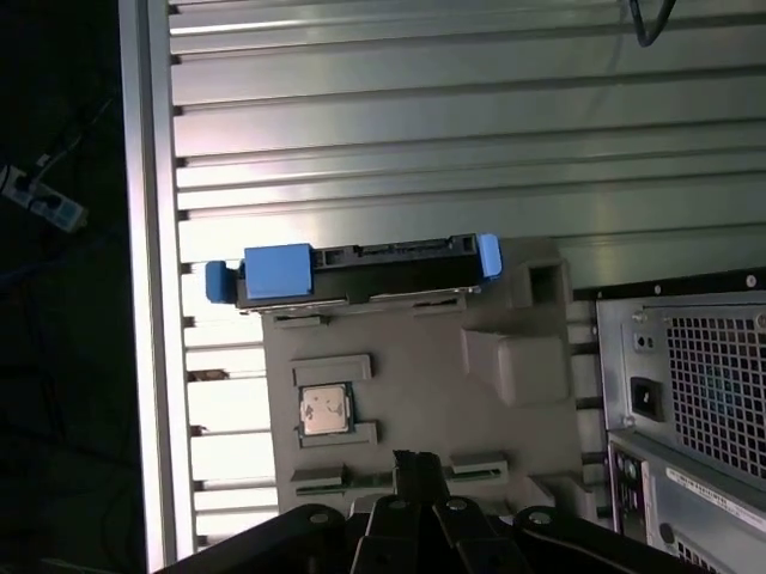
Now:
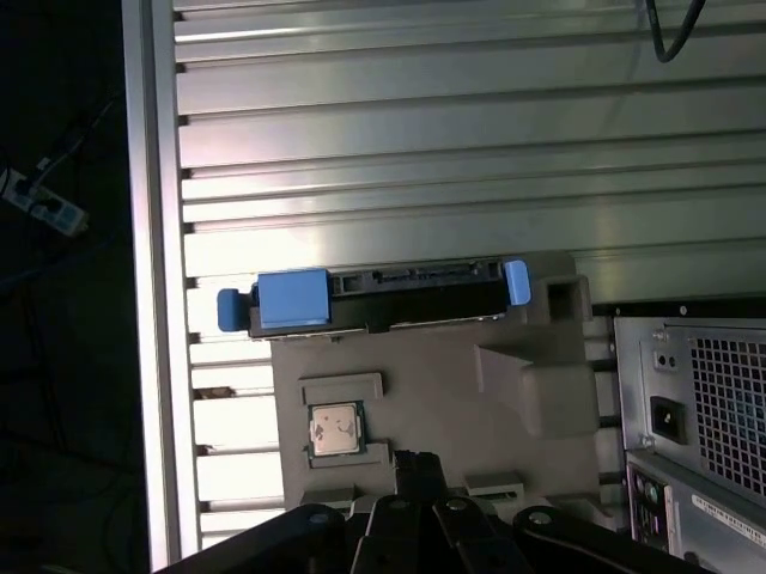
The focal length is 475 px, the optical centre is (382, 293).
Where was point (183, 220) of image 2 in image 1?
[178, 207]
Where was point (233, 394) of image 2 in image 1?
[227, 376]
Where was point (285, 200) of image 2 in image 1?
[281, 187]
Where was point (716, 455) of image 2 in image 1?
[689, 429]
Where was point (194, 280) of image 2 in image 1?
[189, 266]
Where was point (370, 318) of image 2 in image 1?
[350, 290]
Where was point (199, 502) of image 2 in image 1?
[193, 484]
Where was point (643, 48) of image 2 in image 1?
[625, 40]
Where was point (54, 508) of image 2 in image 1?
[53, 502]
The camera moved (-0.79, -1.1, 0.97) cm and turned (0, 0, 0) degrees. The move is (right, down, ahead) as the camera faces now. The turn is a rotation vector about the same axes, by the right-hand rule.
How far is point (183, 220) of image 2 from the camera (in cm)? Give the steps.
Match in image 1: (178, 207)
Lens distortion: small
With the camera's turn undone = (178, 207) rotated by (0, 0, 0) degrees = (178, 207)
Shift in y = 207 - 220 = -13 px
Pixels from centre = 207 - 293 = -86 px
Depth = (focal length × move down - pixels from centre × move ahead) / shift = (475 × (-1.1) - (-86) × 0.97) / (-13) = (-522.5 - (-83.42)) / (-13) = -439.08 / (-13) = 33.8 cm
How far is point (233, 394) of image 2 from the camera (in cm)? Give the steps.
Match in image 1: (227, 376)
Lens distortion: small
With the camera's turn undone = (227, 376) rotated by (0, 0, 0) degrees = (227, 376)
Shift in y = 376 - 394 = -18 px
Pixels from centre = 376 - 293 = 83 px
Depth = (focal length × move down - pixels from centre × move ahead) / shift = (475 × (-1.1) - 83 × 0.97) / (-18) = (-522.5 - 80.51) / (-18) = -603.01 / (-18) = 33.5 cm
